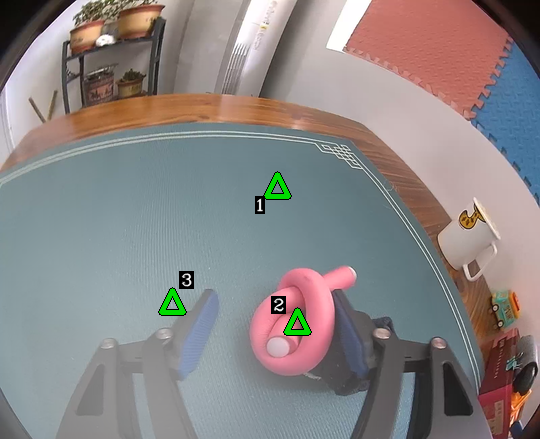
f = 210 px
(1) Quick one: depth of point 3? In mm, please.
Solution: approximately 117 mm
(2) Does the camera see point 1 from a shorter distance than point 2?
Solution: nope
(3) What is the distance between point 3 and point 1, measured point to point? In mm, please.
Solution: approximately 149 mm
